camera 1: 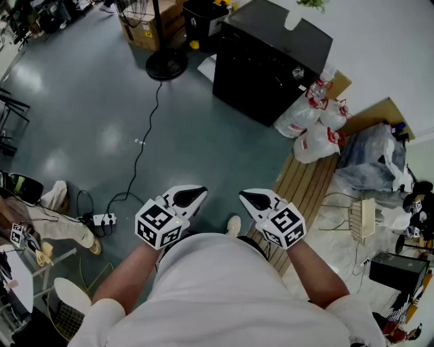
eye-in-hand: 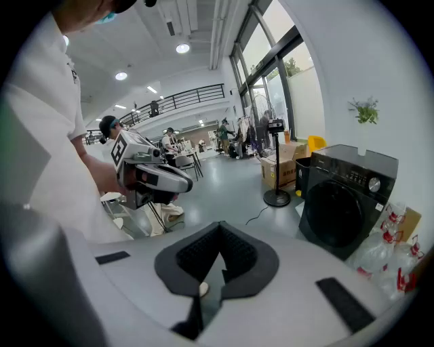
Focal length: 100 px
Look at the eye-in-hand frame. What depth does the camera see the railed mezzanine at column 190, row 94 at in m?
4.16
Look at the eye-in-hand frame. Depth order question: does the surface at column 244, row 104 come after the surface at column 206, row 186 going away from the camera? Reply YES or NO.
YES
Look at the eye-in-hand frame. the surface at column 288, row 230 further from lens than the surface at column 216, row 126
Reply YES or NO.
NO
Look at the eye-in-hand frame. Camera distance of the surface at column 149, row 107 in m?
3.92
